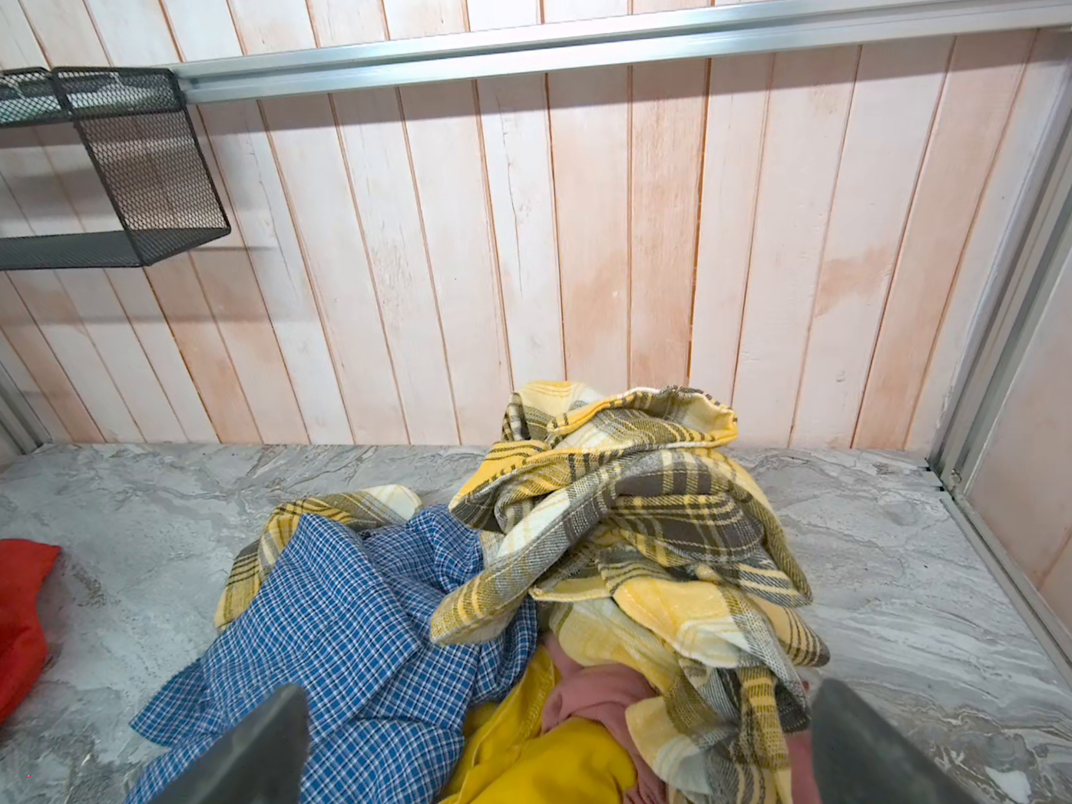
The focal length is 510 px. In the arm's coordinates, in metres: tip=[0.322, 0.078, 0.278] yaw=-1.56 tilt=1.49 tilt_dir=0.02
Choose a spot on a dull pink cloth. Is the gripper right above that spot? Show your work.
Dull pink cloth: pixel (595, 692)
Going straight down, the gripper lands: below the picture
Offset right in the picture ≈ 0.005 m
Offset up in the picture ≈ 0.107 m
Picture right, in the arm's axes = (cos(yaw), sin(yaw)) = (cos(-1.56), sin(-1.56)) = (0.011, -1.000)
Picture up, in the arm's axes = (-sin(yaw), cos(yaw)) = (1.000, 0.011)
Move = offset right · picture right + offset up · picture up = 0.005 · (0.011, -1.000) + 0.107 · (1.000, 0.011) = (0.107, -0.004) m
Target = tip + move = (0.322, 0.078) + (0.107, -0.004) = (0.429, 0.074) m
Length of the move = √(0.107² + (-0.004)²) = 0.107 m
Lined up (within 0.02 m)? 0.107 ≥ 0.02, so no
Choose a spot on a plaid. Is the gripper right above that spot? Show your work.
Plaid: pixel (380, 507)
Going straight down, the gripper lands: below the picture
Offset right in the picture ≈ -0.181 m
Offset up in the picture ≈ 0.310 m
Picture right, in the arm's axes = (cos(yaw), sin(yaw)) = (cos(-1.56), sin(-1.56)) = (0.011, -1.000)
Picture up, in the arm's axes = (-sin(yaw), cos(yaw)) = (1.000, 0.011)
Move = offset right · picture right + offset up · picture up = -0.181 · (0.011, -1.000) + 0.310 · (1.000, 0.011) = (0.308, 0.184) m
Target = tip + move = (0.322, 0.078) + (0.308, 0.184) = (0.630, 0.262) m
Length of the move = √(0.308² + 0.184²) = 0.359 m
Lined up (within 0.02 m)? 0.359 ≥ 0.02, so no
